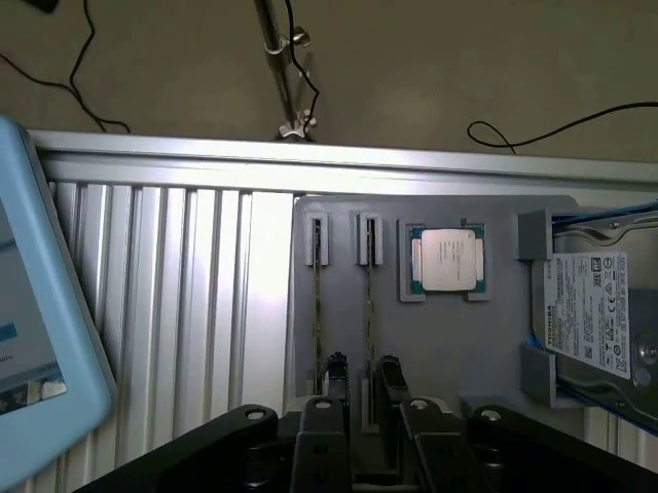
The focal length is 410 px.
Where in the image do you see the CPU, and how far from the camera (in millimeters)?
(449,260), 275 millimeters

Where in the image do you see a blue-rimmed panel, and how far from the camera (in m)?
[46, 350], 0.251 m

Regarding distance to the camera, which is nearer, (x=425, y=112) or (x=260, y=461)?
(x=260, y=461)

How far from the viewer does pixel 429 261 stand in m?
0.275

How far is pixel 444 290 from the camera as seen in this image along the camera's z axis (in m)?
0.275

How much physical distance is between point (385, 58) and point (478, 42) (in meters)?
0.286

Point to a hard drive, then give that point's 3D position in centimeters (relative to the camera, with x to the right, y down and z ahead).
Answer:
(595, 321), at (14.3, 3.8, 21.4)

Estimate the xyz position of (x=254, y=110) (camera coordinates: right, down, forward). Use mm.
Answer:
(-211, -403, 1155)

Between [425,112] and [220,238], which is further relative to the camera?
[425,112]

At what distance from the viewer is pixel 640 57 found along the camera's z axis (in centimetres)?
119.8

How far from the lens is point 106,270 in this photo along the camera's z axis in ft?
0.950

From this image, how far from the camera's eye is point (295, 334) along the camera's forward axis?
28.5cm

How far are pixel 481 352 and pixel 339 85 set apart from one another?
1.037 meters

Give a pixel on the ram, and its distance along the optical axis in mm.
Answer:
(369, 309), 283 mm

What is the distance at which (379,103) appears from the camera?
116.5 centimetres

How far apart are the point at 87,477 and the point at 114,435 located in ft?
0.111

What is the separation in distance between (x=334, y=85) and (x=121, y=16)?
0.648 meters

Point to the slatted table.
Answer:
(176, 309)

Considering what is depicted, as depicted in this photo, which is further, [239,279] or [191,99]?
[191,99]

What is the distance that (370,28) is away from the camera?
3.863 feet

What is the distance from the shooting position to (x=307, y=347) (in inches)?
11.18

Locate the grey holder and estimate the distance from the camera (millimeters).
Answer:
[363, 250], 265 millimeters

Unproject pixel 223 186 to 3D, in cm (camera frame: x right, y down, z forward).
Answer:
(-7.6, -4.7, 29.4)
